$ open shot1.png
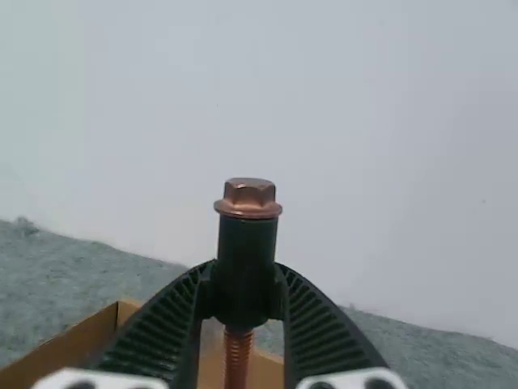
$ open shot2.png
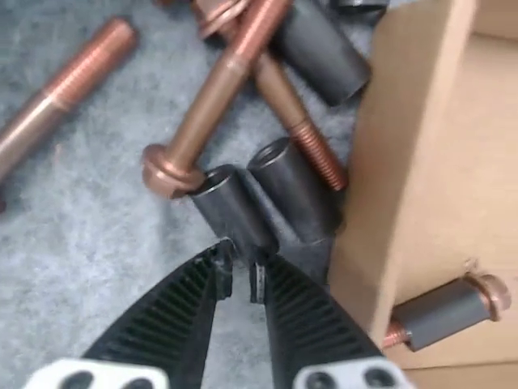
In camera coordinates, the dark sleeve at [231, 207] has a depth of 11.9 cm.
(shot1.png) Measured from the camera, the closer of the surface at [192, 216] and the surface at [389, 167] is the surface at [389, 167].
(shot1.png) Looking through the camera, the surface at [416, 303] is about 40.9 cm away.
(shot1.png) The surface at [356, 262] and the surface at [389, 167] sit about 11.3 cm from each other.
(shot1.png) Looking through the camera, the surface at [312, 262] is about 42.7 cm away.
